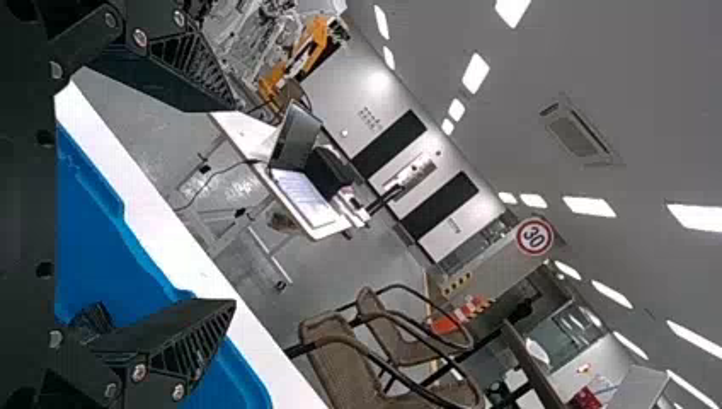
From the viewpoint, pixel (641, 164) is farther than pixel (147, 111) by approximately 0.82 metres.
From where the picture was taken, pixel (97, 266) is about 0.29 metres away.
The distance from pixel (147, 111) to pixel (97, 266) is 2.62 metres.
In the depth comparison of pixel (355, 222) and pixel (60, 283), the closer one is pixel (60, 283).
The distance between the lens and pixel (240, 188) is 2.93 metres.
